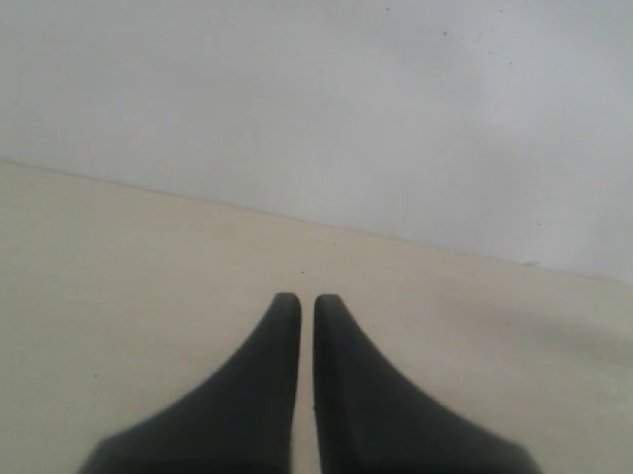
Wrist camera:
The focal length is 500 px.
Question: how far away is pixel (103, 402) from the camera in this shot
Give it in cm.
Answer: Approximately 34 cm

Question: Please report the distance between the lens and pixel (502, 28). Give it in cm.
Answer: Approximately 54 cm

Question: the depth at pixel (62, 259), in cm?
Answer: Approximately 48 cm

